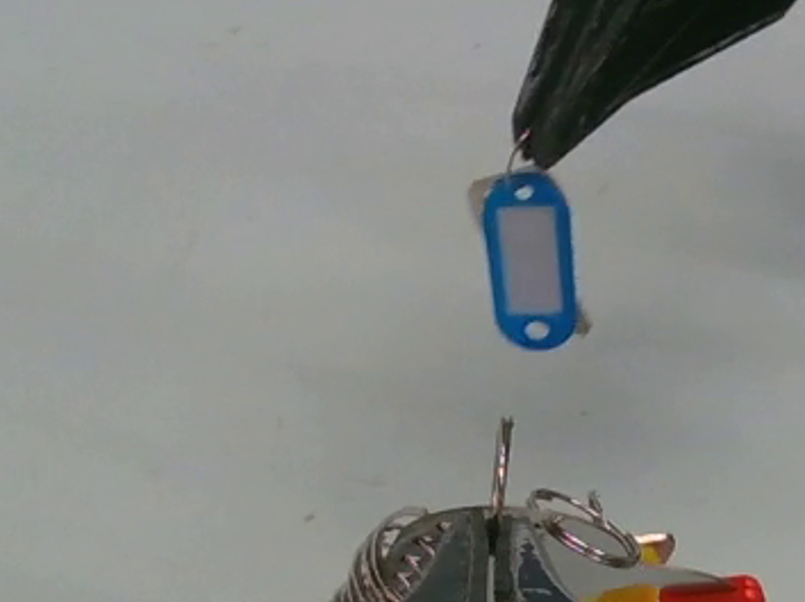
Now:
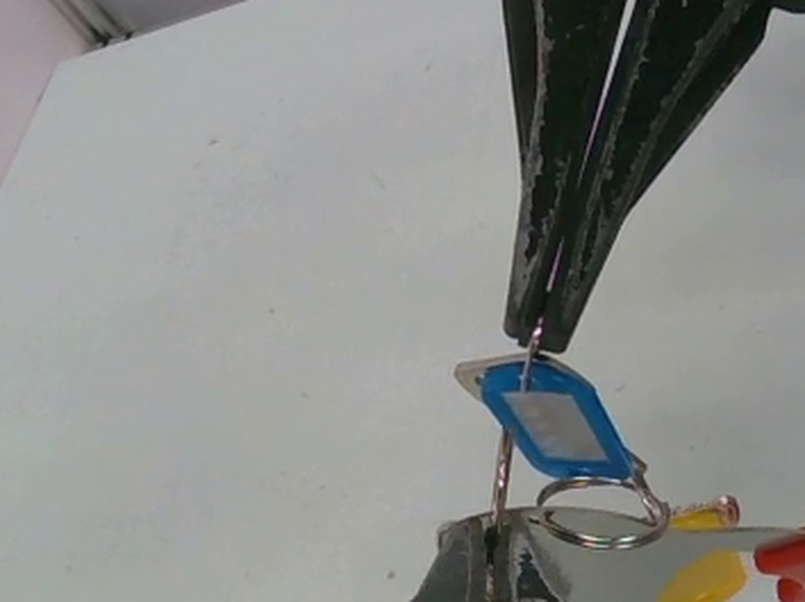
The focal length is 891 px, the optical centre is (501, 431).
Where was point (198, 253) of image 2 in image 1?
[187, 133]
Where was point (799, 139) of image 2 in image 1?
[803, 246]
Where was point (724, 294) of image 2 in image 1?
[701, 359]
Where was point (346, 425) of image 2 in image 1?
[300, 357]
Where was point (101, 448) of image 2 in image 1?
[20, 291]
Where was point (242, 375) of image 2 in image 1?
[201, 271]
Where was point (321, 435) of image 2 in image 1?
[271, 357]
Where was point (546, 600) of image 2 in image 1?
on the gripper
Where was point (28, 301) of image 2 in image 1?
out of view
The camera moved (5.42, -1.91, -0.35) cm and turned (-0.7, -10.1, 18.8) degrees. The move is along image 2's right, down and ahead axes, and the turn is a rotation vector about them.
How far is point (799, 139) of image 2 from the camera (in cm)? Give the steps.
Match in image 1: (803, 246)
Lens distortion: small
With the camera's turn undone = (803, 246) rotated by (0.7, 10.1, -18.8) degrees = (903, 100)
Disparity in x = 903 − 799 = 104 px
Pixels from centre = 903 − 501 = 402 px
Depth = (focal length × move right − pixels from centre × move ahead) / disparity = (891 × 5.42 − 402 × (-0.35)) / 104 = (4829.22 − (-140.7)) / 104 = 4969.92 / 104 = 47.8 cm
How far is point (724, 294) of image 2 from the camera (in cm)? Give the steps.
Match in image 1: (701, 359)
Lens distortion: small
With the camera's turn undone = (701, 359) rotated by (0.7, 10.1, -18.8) degrees = (834, 253)
Disparity in x = 834 − 724 = 110 px
Pixels from centre = 834 − 501 = 333 px
Depth = (focal length × move right − pixels from centre × move ahead) / disparity = (891 × 5.42 − 333 × (-0.35)) / 110 = (4829.22 − (-116.55)) / 110 = 4945.77 / 110 = 45.0 cm
